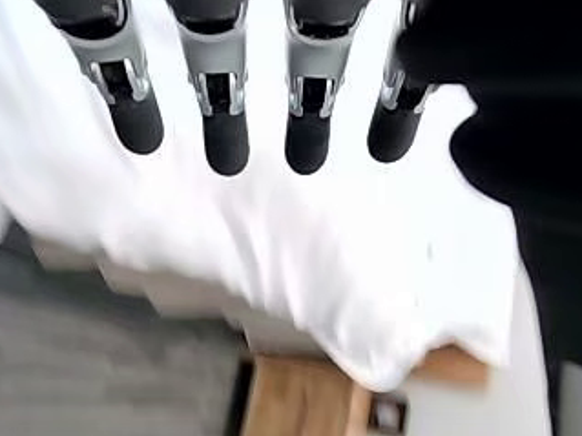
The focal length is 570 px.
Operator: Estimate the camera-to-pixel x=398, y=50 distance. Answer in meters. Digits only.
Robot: 0.082
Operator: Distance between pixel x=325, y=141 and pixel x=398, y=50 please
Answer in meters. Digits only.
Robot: 0.104
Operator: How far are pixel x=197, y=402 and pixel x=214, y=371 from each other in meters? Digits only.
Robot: 0.107
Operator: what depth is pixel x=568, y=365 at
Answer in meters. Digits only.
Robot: 0.091
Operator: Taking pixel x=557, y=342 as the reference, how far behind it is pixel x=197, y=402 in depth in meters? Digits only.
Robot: 1.439
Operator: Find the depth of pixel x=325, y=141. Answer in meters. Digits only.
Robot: 0.185
